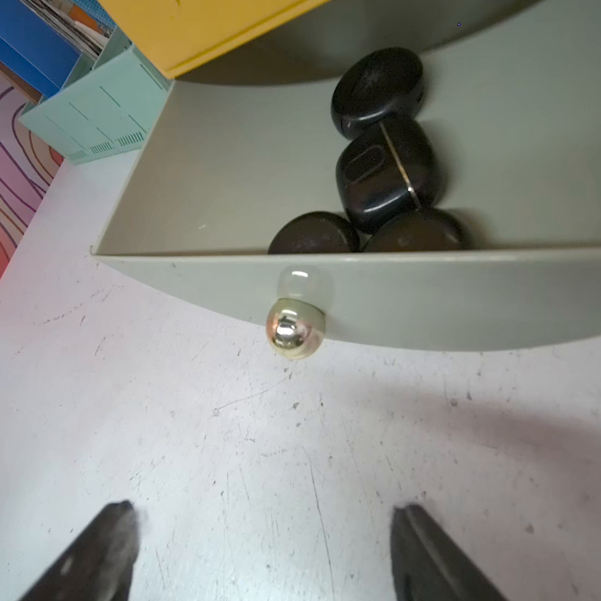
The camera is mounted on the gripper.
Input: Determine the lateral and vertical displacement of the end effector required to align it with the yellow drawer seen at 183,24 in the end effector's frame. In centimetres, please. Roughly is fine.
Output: The gripper should go 4 cm to the left and 12 cm up.
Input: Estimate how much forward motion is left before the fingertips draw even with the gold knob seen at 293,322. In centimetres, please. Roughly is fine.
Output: The gold knob seen at 293,322 is 6 cm ahead.
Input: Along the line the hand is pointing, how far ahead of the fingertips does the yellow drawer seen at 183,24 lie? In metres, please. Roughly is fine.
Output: Roughly 0.15 m.
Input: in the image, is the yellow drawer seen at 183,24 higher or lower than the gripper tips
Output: In the image, the yellow drawer seen at 183,24 appears higher than the gripper tips.
